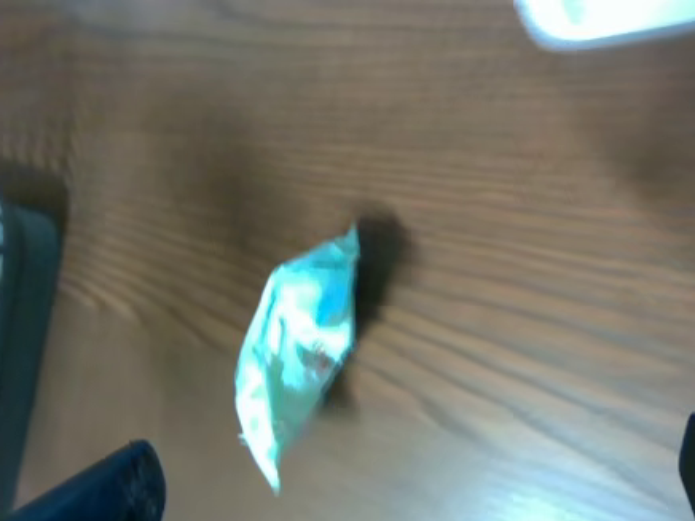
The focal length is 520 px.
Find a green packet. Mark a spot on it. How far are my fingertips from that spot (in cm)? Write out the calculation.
Where the fingertips would meet: pixel (405, 474), depth ≈ 9.5 cm
Green packet: pixel (300, 340), depth ≈ 23.8 cm
Forward = object depth - fingertip depth = 23.8 - 9.5 = 14.3 cm
Right of the fingertips ≈ -4.9 cm
Down from the fingertips ≈ -0.9 cm
Distance = √(forward² + right² + down²) = √(14.3² + (-4.9)² + (-0.9)²) = 15.1 cm
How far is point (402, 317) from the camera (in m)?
0.264
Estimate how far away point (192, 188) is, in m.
0.358
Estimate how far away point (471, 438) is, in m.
0.241
